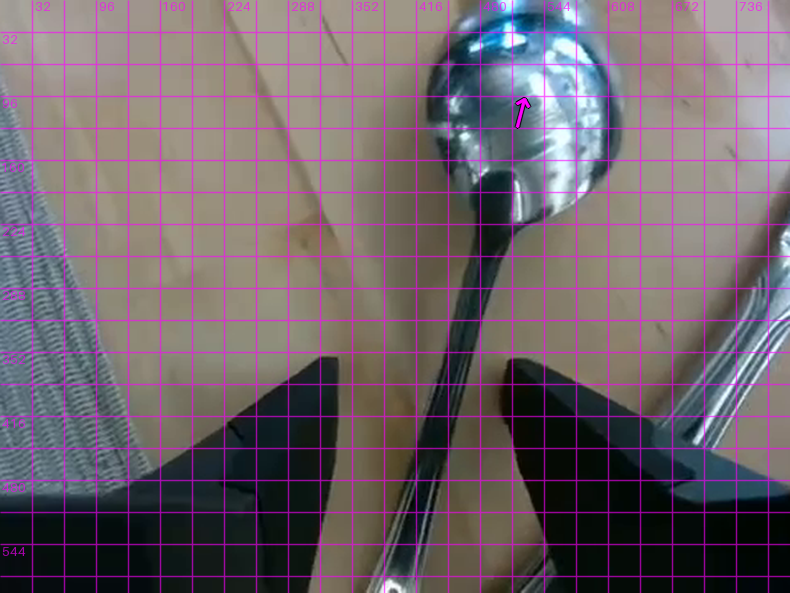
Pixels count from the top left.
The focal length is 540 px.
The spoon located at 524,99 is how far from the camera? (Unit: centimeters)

About 9.5 cm.

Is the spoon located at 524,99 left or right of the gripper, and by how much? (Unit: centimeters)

Right 1.3 cm.

